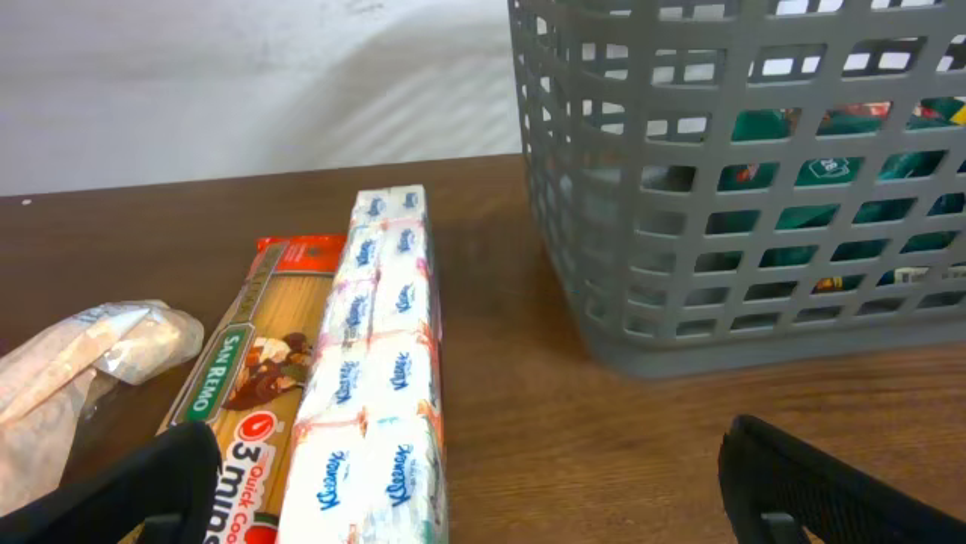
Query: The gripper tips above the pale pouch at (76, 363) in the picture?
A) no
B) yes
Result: A
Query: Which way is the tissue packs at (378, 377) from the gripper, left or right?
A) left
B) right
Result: A
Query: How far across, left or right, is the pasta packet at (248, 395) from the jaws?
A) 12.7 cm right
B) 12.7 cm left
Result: B
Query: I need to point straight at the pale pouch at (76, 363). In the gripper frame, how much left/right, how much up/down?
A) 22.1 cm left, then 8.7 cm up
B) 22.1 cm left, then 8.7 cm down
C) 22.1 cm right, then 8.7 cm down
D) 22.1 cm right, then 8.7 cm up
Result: B
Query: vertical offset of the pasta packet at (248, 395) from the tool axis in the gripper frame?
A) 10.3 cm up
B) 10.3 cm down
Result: B
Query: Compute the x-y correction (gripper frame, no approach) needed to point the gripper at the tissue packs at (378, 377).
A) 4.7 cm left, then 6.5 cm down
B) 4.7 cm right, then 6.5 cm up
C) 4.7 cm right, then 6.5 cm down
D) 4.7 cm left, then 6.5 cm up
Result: A
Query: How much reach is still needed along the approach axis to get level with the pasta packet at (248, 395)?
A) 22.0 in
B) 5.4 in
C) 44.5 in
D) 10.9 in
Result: B
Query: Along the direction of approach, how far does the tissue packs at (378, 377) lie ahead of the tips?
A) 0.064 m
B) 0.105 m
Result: B
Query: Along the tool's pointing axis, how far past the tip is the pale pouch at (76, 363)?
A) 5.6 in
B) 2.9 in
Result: A
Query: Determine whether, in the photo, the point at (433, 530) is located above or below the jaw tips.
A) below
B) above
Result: A
